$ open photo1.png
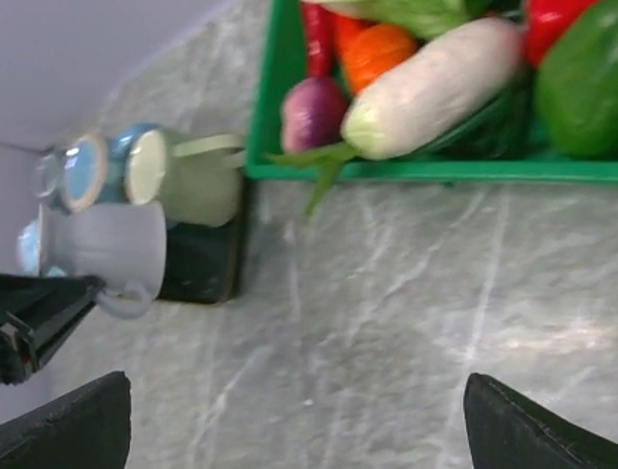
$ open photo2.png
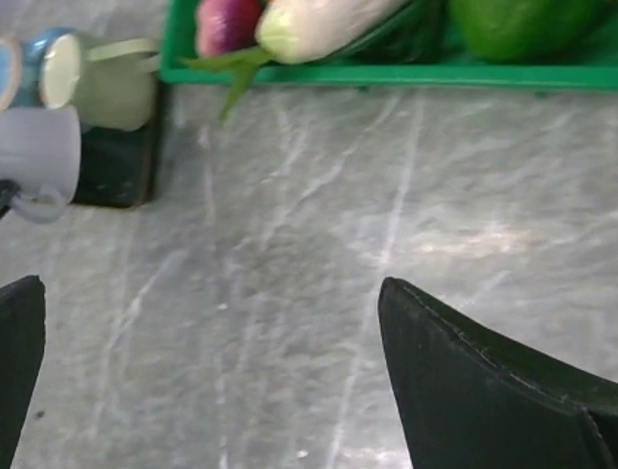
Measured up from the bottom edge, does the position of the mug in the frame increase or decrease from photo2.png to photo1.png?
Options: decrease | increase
decrease
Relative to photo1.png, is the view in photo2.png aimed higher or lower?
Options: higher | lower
lower
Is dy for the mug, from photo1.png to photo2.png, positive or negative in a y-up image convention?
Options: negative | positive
positive
